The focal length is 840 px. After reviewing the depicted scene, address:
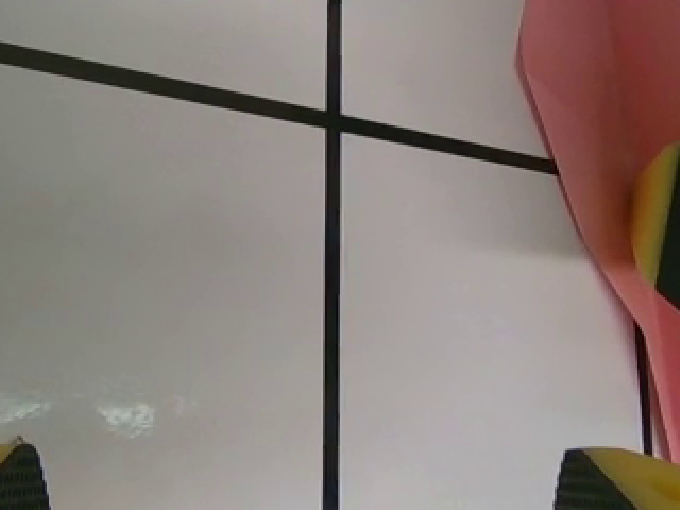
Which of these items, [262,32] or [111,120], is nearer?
[111,120]

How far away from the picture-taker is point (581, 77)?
231 mm

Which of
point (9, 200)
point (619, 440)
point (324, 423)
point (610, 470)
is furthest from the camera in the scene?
point (619, 440)

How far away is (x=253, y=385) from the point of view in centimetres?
16.3

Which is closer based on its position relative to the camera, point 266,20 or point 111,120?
point 111,120

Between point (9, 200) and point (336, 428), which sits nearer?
point (9, 200)

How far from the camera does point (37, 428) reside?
138 mm

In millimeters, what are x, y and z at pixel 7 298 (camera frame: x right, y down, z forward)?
(-55, 7, 137)

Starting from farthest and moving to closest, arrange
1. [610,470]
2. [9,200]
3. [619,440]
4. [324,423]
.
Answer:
[619,440] → [324,423] → [9,200] → [610,470]

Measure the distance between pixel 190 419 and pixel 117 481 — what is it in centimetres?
1.7

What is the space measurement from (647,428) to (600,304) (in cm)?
3.5

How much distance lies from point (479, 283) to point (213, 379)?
72mm

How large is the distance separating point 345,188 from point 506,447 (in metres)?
0.071

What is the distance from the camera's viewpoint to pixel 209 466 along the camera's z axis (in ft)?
0.510

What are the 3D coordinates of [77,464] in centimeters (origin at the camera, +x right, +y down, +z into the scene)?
(-4.4, 3.5, 14.1)

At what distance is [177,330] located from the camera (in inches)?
6.08

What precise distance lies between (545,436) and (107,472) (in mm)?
108

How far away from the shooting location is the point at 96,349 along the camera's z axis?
0.477 ft

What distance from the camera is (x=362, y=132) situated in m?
0.185

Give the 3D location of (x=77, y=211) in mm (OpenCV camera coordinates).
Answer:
(-46, -8, 146)

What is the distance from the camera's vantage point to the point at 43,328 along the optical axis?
14.0 centimetres

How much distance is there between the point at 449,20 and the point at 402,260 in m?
0.063

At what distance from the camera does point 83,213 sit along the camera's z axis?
14.6 centimetres
